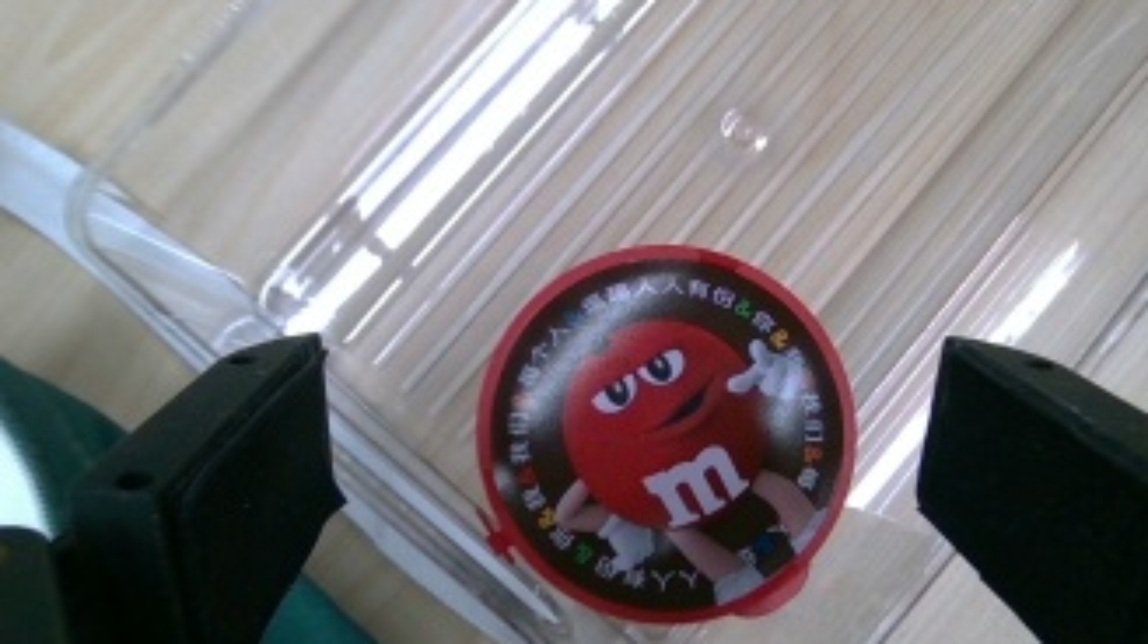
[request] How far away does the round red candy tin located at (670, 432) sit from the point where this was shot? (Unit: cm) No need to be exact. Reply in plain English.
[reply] Maybe 13cm.
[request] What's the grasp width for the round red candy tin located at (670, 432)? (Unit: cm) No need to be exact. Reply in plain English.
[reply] That'd be about 6cm.
